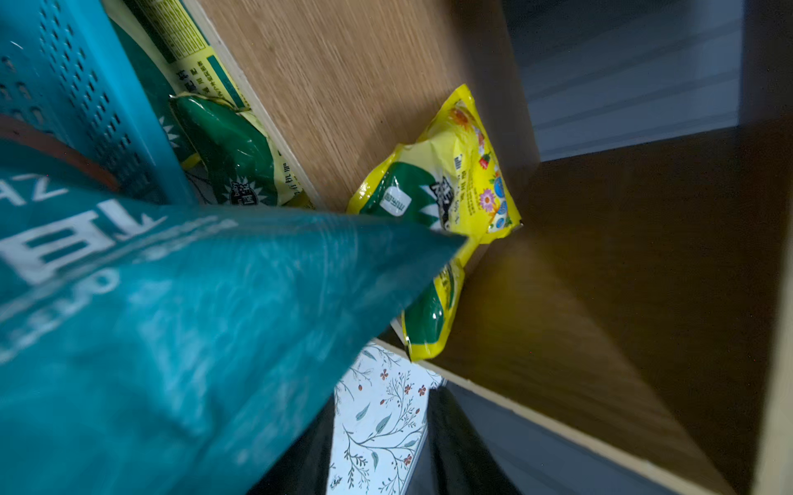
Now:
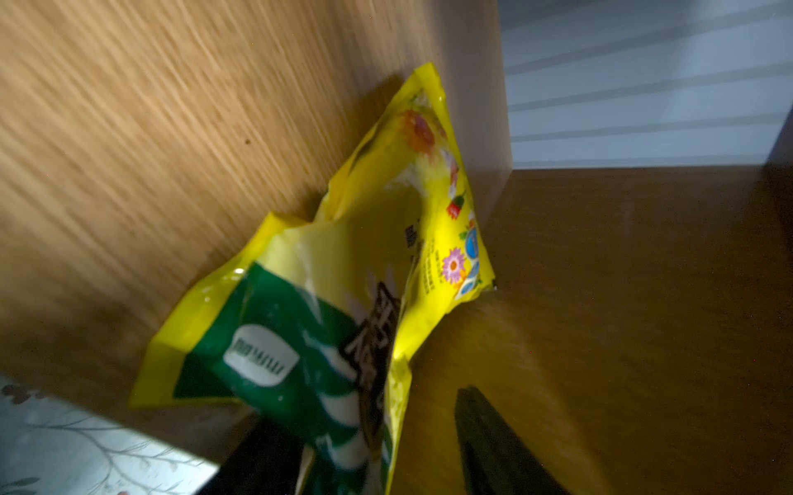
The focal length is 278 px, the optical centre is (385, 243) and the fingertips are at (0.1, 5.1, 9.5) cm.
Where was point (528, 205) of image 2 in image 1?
[552, 181]
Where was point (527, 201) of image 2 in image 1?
[550, 179]
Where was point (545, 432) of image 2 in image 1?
[553, 294]
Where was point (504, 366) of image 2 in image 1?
[528, 270]
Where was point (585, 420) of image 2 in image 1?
[581, 285]
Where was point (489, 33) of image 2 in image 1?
[511, 77]
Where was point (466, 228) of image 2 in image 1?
[494, 176]
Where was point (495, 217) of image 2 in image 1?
[527, 191]
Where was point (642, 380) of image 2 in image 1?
[623, 259]
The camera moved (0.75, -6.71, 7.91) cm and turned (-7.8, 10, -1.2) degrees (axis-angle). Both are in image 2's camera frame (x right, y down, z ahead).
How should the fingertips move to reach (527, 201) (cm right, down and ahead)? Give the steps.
Match in image 1: (550, 179)
Lens distortion: small
With the camera's turn undone = (550, 179) rotated by (7.8, -10, 1.2) degrees = (496, 148)
Parallax in y = 148 − 201 = -53 px
Pixels from centre = 148 − 243 = -95 px
Depth = (focal length × move down − pixels from centre × move ahead) ÷ parallax = (278 × (-6.71) − (-95) × 7.91) ÷ (-53) = (-1865.38 − (-751.45)) ÷ (-53) = -1113.93 ÷ (-53) = 21.0 cm
Right of the camera ≈ 10.7 cm
Down from the camera ≈ -3.0 cm
From the fingertips = (right, down, depth) − fingertips = (10.7, -3.0, 21.0) − (0.1, 5.1, 9.5) = (10.6, -8.1, 11.5) cm
Between the fingers? no
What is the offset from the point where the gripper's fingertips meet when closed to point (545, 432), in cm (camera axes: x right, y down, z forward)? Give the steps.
Match in image 1: (553, 294)
Lens distortion: small
With the camera's turn undone = (553, 294) rotated by (7.8, -10, 1.2) degrees = (490, 256)
Parallax in y = 256 − 432 = -176 px
Pixels from centre = 256 − 243 = 13 px
Depth = (focal length × move down − pixels from centre × move ahead) ÷ parallax = (278 × (-6.71) − 13 × 7.91) ÷ (-176) = (-1865.38 − 102.83) ÷ (-176) = -1968.21 ÷ (-176) = 11.2 cm
Right of the camera ≈ 6.5 cm
Down from the camera ≈ 7.2 cm
From the fingertips = (right, down, depth) − fingertips = (6.5, 7.2, 11.2) − (0.1, 5.1, 9.5) = (6.4, 2.1, 1.7) cm
Between the fingers? no
